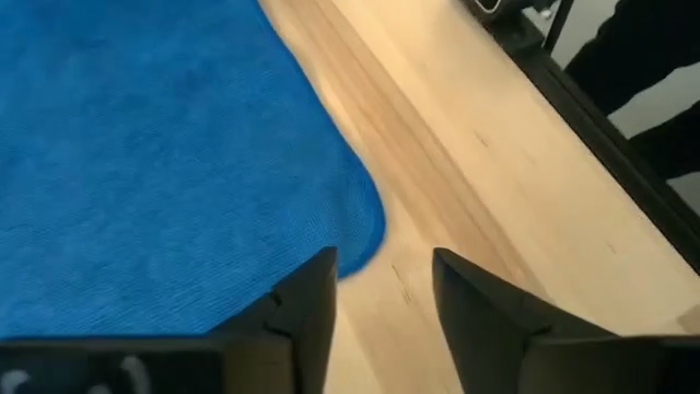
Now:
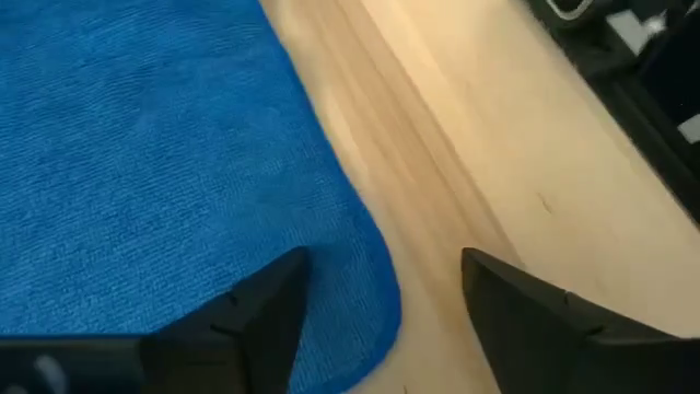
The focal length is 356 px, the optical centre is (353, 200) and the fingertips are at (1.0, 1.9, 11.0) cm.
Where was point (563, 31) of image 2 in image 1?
[491, 22]
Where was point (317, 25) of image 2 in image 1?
[309, 28]
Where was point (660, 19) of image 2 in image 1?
[548, 9]
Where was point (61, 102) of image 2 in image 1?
[134, 99]
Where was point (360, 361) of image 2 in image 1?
[358, 256]
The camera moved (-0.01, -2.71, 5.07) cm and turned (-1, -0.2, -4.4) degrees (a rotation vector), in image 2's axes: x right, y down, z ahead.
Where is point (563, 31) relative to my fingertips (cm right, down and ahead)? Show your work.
In image 1: (491, 22)
Lens distortion: small
With the camera's turn undone = (491, 22) rotated by (1, 0.2, 4.4) degrees = (507, 25)
Shift in x = 507 - 563 = -56 px
Pixels from centre = 507 - 353 = 154 px
Depth = (focal length * move right - pixels from centre * move ahead) / shift = (356 * (-0.01) - 154 * 5.07) / (-56) = (-3.56 - 780.78) / (-56) = -784.34 / (-56) = 14.0 cm
Right of the camera: about 8.4 cm
Down from the camera: about -6.8 cm
From the fingertips = (right, down, depth) - fingertips = (8.4, -6.8, 14.0) - (1.0, 1.9, 11.0) = (7.4, -8.7, 3.0) cm
Would the fingertips close on that exact spot? no
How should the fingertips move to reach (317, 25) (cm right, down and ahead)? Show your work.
In image 1: (309, 28)
Lens distortion: small
With the camera's turn undone = (309, 28) rotated by (1, 0.2, 4.4) degrees = (324, 17)
Shift in y = 17 - 25 = -8 px, too small to triangulate
Estimated depth: about 14.6 cm
Right of the camera = (x - centre x) * depth / focal length = (317 - 353) * 14.6 / 356 = -1.5 cm
Down from the camera = (y - centre y) * depth / focal length = (25 - 200) * 14.6 / 356 = -7.2 cm
From the fingertips = (right, down, depth) - fingertips = (-1.5, -7.2, 14.6) - (1.0, 1.9, 11.0) = (-2.5, -9.1, 3.6) cm
Would the fingertips close on that exact spot? no
